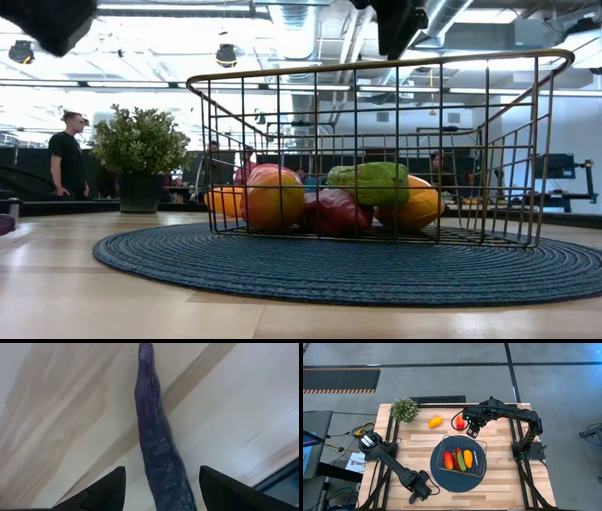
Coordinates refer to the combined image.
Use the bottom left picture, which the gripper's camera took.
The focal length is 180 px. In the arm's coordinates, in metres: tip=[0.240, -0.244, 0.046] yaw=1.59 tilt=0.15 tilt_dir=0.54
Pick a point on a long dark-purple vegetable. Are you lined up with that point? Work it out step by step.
Long dark-purple vegetable: pixel (159, 453)
Going straight down, the gripper lands at: (157, 454)
Offset right in the picture ≈ 0.001 m
Offset up in the picture ≈ 0.000 m
Picture right, in the arm's axes = (cos(yaw), sin(yaw)) = (cos(1.59), sin(1.59)) = (-0.019, 1.000)
Picture up, in the arm's axes = (-sin(yaw), cos(yaw)) = (-1.000, -0.019)
Move = offset right · picture right + offset up · picture up = 0.001 · (-0.019, 1.000) + 0.000 · (-1.000, -0.019) = (0.000, 0.001) m
New position = tip + move = (0.240, -0.244) + (0.000, 0.001) = (0.240, -0.243) m
Length of the move = √(0.000² + 0.001²) = 0.001 m
Lined up (within 0.02 m)? 0.001 < 0.02, so yes
